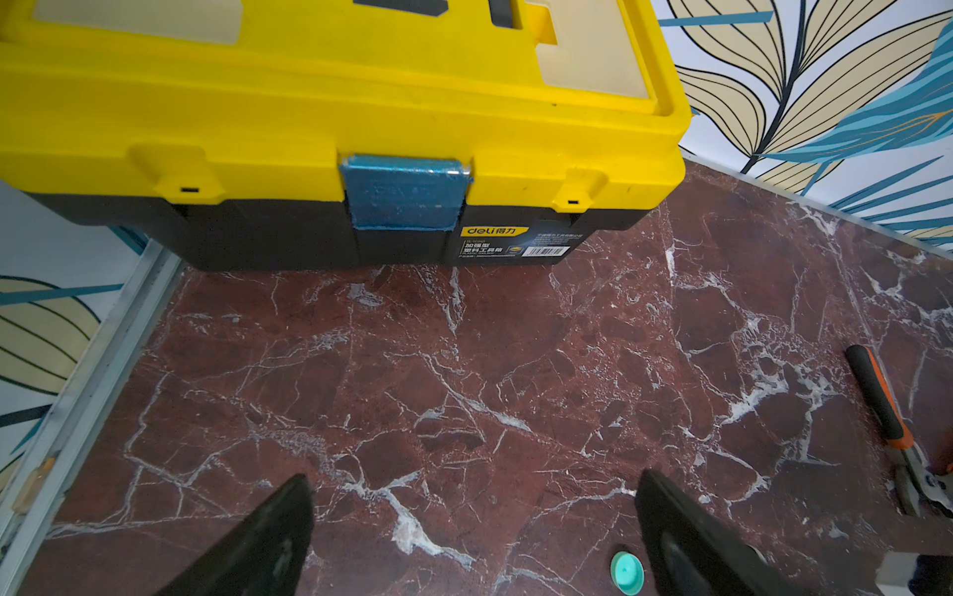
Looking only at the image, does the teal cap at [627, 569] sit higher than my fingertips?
No.

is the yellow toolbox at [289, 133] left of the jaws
Yes

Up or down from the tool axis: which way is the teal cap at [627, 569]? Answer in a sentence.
To aim directly at the teal cap at [627, 569], the end effector must shift, in its own frame, down.

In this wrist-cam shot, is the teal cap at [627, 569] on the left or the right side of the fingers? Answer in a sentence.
To bring the tool in line with the teal cap at [627, 569], nudge it right.

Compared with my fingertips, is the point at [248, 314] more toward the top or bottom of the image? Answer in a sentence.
The point at [248, 314] is closer to the top edge than the fingertips.

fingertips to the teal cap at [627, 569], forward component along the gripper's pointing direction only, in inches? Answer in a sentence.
Along the tool axis, the teal cap at [627, 569] sits beyond the tool tip by 3.5 in.

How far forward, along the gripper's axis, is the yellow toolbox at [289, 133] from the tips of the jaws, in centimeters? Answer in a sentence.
Along where the gripper points, the separation between its tips and the yellow toolbox at [289, 133] is 10.6 cm.

